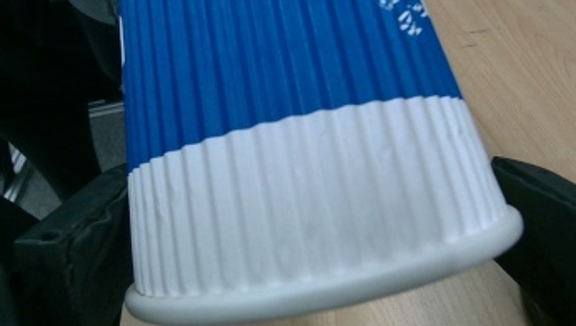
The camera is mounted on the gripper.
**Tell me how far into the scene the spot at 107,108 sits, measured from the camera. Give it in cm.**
about 129.2 cm

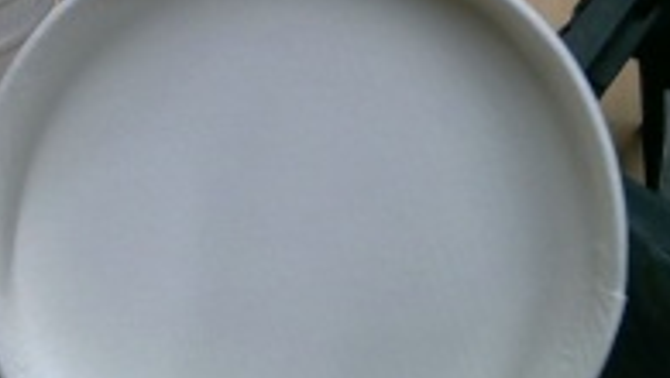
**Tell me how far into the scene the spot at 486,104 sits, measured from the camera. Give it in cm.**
about 7.9 cm

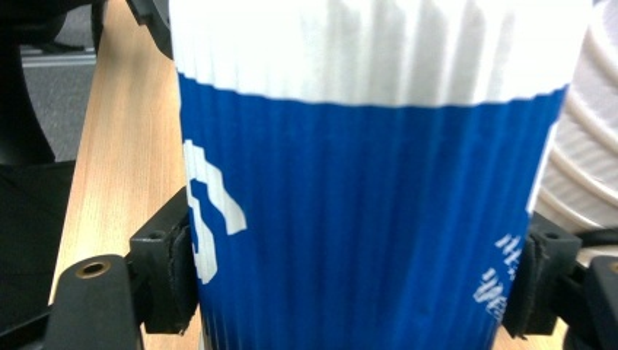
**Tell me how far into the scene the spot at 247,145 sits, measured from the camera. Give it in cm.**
about 4.6 cm

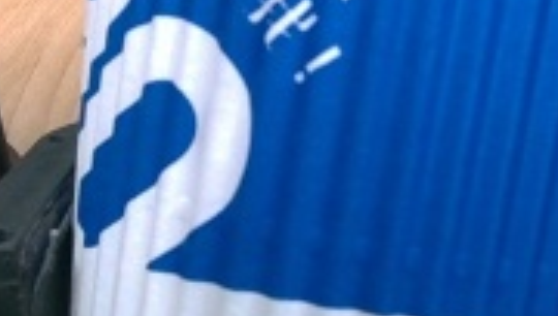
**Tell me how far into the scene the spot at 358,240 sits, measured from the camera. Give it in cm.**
about 5.4 cm

